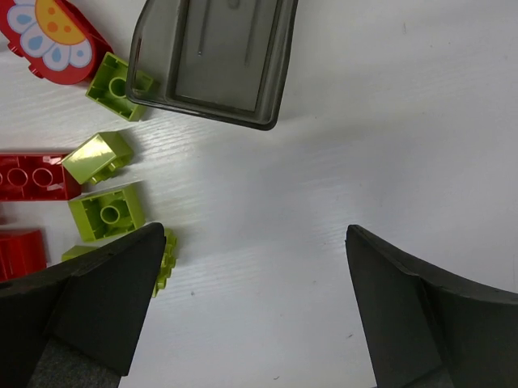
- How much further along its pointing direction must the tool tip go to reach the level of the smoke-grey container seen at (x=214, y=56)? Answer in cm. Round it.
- 13 cm
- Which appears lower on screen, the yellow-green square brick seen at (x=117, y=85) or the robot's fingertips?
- the robot's fingertips
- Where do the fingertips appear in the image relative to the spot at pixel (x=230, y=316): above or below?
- above
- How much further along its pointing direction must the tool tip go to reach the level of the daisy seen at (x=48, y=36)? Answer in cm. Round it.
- 10 cm
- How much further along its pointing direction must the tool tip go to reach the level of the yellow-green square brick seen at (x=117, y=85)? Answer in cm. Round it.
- 10 cm
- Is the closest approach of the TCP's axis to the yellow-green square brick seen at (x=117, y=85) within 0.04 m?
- nope
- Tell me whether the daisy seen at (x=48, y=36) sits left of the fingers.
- yep
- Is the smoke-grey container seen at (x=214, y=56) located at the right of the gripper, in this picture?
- nope
